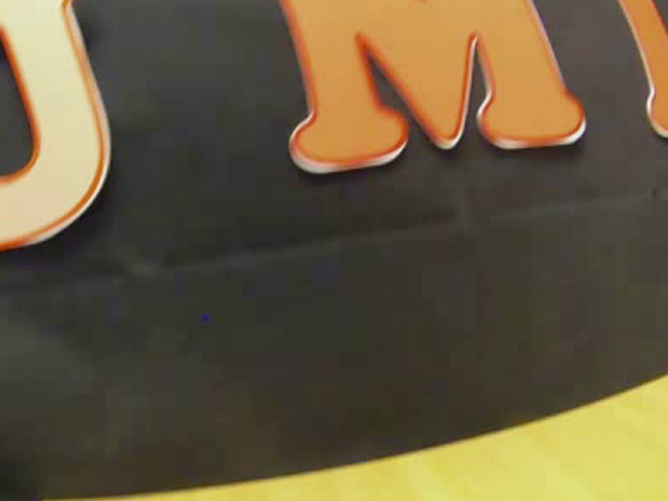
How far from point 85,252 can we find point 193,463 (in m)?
0.321

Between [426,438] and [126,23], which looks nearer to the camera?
[126,23]

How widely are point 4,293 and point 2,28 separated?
34.1cm

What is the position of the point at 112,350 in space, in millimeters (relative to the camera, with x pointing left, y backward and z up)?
(239, -552, -125)

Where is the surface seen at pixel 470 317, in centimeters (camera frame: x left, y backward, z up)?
(-17.3, -65.4, -8.1)

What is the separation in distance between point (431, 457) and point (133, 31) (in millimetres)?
671

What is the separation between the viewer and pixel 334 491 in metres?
0.624

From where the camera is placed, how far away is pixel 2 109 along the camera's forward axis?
48.2 centimetres

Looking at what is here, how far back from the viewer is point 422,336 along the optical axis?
64.2 cm

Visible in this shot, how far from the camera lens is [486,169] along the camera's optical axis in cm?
62.3

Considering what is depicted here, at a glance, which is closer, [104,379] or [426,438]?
[104,379]

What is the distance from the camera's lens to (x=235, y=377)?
0.594m

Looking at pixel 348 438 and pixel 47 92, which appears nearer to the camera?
pixel 47 92

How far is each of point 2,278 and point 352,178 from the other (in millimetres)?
399

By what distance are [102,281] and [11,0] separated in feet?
1.218

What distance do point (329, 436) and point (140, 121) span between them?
0.461m

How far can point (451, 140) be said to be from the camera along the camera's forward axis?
60.1 cm

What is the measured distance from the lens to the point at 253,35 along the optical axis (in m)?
0.537

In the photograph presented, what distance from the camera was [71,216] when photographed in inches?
19.89

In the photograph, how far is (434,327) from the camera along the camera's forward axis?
0.644 meters

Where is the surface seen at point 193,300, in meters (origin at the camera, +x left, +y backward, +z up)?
(0.149, -0.564, -0.060)
